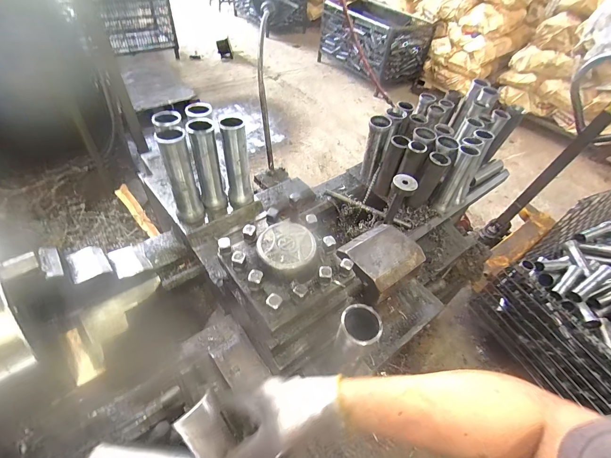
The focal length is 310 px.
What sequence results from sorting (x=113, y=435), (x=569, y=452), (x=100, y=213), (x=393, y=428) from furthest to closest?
1. (x=100, y=213)
2. (x=113, y=435)
3. (x=393, y=428)
4. (x=569, y=452)

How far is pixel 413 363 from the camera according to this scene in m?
1.36

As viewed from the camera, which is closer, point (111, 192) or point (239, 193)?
point (239, 193)

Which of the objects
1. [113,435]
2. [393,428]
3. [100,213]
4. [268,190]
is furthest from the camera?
[100,213]

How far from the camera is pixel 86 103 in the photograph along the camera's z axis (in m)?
1.90

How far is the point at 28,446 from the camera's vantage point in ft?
1.64

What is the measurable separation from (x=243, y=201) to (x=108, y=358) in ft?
1.33

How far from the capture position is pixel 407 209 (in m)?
0.83

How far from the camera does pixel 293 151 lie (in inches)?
93.98

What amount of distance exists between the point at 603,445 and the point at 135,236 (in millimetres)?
1809

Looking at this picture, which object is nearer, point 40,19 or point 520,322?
point 520,322

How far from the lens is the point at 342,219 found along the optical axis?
2.886ft

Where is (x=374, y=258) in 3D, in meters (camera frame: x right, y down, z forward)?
(0.129, 0.055, 0.572)

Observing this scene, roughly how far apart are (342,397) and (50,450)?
1.473 feet

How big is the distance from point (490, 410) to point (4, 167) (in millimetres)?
2618

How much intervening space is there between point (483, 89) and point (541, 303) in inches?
32.73

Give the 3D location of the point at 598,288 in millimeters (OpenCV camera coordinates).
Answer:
(1068, 218, 1116)

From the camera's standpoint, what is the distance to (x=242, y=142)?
0.59 metres

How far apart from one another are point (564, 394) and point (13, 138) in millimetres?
3048

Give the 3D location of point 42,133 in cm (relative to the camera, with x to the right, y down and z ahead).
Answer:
(-164.4, -59.9, 191.0)

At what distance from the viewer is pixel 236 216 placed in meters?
0.69

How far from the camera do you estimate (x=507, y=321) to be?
131.4 cm

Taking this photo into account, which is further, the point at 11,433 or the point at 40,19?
the point at 40,19
